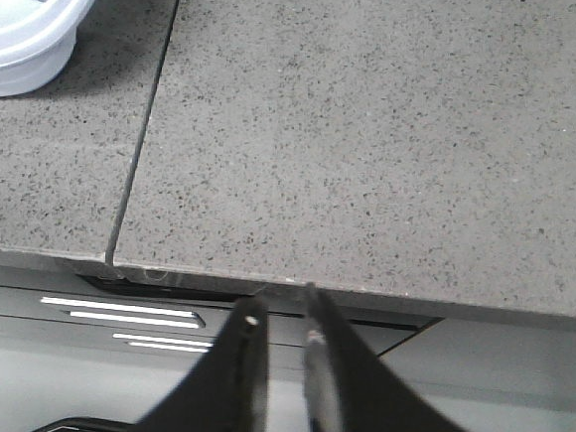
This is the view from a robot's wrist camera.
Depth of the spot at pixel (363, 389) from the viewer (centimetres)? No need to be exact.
About 8 cm
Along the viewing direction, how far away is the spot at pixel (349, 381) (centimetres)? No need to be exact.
About 8 cm
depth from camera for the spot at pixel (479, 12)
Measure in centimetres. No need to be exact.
About 33 cm
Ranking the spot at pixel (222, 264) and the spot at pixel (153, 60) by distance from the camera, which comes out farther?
The spot at pixel (153, 60)
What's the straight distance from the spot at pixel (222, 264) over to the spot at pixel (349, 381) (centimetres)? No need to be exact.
About 19 cm
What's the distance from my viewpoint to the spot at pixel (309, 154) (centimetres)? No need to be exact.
About 29 cm
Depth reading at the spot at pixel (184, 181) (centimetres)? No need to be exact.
About 28 cm
